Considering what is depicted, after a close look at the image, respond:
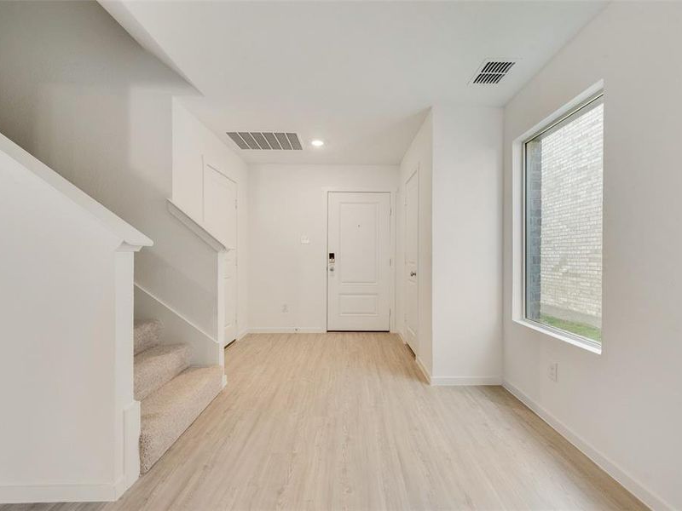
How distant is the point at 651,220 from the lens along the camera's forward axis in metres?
1.43

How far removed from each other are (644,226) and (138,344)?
3057 mm

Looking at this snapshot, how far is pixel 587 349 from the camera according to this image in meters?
1.81

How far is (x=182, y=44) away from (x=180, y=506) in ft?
7.94

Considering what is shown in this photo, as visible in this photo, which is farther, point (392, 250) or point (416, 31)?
point (392, 250)

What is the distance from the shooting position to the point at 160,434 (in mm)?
1818

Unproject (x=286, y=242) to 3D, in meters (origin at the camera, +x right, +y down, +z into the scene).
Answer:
(-0.76, -0.18, 4.79)

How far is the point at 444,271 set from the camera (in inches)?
111

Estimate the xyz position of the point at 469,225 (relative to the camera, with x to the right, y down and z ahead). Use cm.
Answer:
(107, -25, 282)

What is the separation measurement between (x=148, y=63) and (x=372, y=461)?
3.21 meters

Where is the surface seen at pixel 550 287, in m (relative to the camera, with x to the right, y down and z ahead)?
(1.43, 0.22, 2.30)

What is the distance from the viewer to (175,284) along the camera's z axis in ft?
9.27

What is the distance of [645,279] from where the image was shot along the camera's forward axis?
146cm

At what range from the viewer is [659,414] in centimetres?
139

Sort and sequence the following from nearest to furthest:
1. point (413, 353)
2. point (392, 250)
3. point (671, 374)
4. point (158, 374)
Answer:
point (671, 374) < point (158, 374) < point (413, 353) < point (392, 250)

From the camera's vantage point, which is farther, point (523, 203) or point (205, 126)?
point (205, 126)

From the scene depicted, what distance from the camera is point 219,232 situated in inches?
152

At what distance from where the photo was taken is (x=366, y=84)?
8.11 ft

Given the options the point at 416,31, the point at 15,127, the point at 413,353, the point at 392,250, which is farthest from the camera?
the point at 392,250

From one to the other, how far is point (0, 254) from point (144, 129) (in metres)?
1.69

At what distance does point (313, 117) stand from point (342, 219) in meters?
1.85

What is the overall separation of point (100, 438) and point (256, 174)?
3758mm
